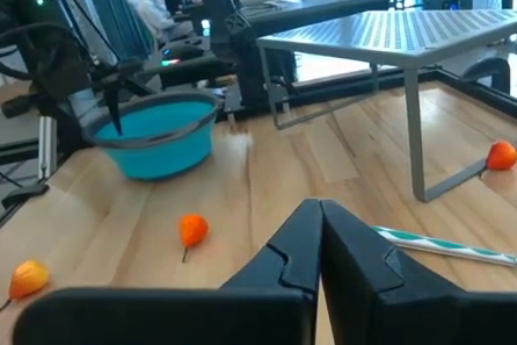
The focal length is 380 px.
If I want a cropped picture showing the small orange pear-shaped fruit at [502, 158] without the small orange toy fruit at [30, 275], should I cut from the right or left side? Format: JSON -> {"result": "left"}
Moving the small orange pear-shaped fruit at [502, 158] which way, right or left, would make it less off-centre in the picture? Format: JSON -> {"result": "left"}
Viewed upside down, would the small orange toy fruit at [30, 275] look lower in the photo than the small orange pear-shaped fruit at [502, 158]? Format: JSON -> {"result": "no"}
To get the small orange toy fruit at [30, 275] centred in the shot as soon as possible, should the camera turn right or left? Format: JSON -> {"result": "left"}
